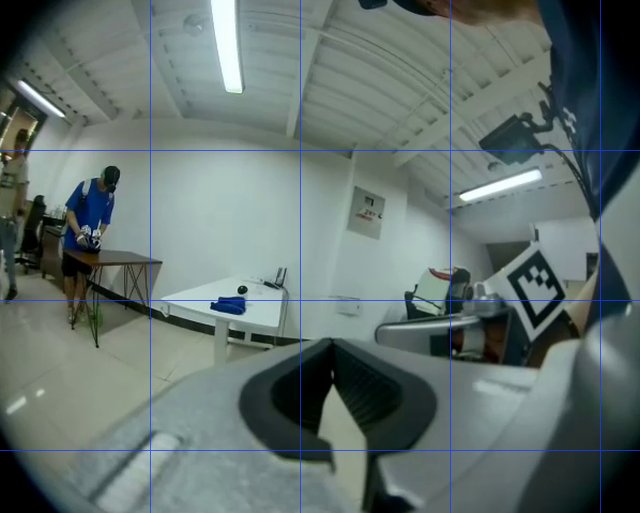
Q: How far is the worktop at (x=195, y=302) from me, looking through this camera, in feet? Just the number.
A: 2.1
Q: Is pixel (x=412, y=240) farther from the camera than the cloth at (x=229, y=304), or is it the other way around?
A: pixel (x=412, y=240)
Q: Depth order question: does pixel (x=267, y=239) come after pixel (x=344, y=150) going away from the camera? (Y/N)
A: N.
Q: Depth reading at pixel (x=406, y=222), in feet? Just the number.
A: 7.3
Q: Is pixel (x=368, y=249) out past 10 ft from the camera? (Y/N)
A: N.
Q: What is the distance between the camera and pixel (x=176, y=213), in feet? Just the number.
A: 4.7
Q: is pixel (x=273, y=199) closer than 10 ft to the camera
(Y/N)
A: Y.
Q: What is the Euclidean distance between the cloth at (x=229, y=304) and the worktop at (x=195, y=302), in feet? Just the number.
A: 0.6
